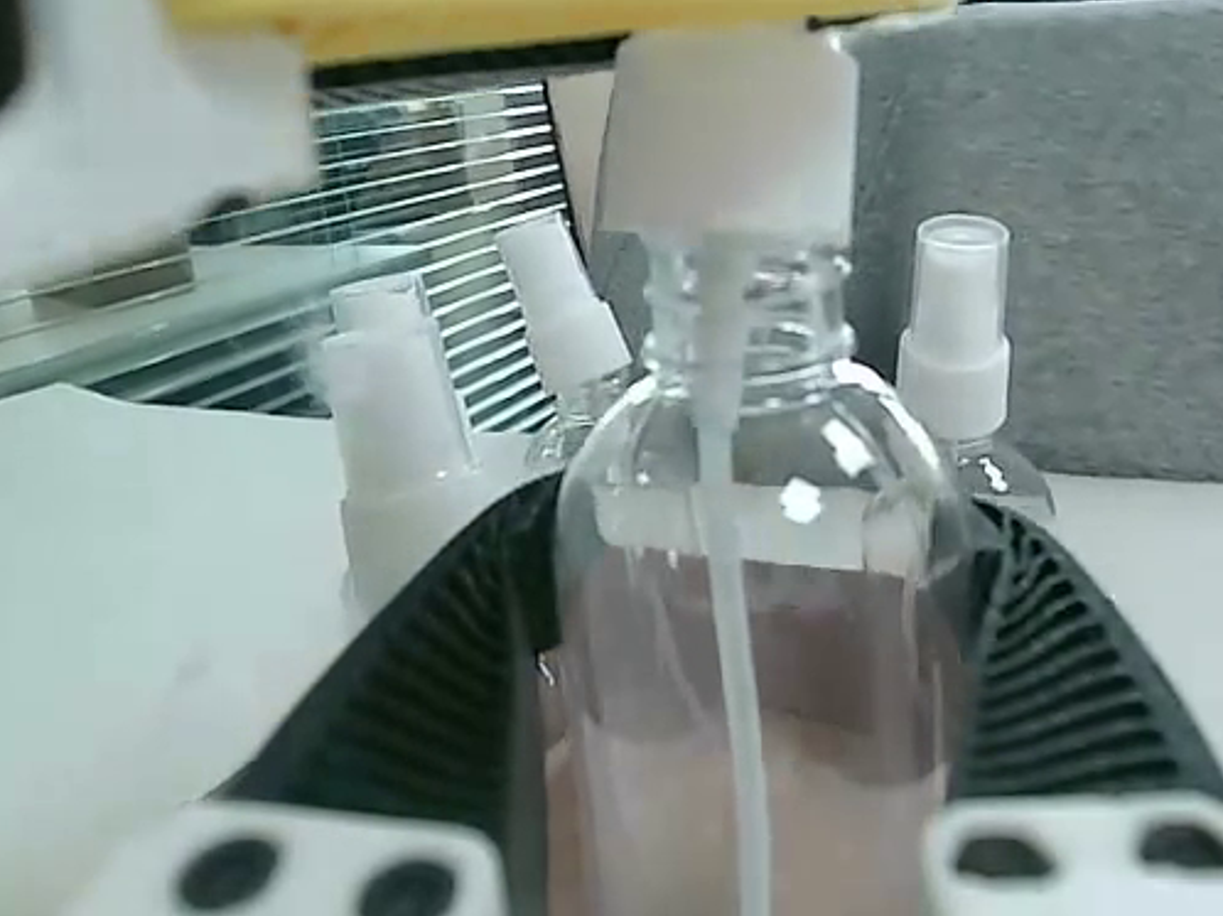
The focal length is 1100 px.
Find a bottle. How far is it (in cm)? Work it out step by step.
Position in the image: (769, 536)
Edge pixels: (568, 473), (944, 473)
Span in pixels = 944 - 568 = 376 px
True span ≈ 4.1 cm
Depth = focal length × true span / span in pixels = 1100 × 4.1 / 376 = 12.0 cm
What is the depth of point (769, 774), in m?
0.115
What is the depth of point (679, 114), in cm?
9.7
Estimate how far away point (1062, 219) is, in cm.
51.1
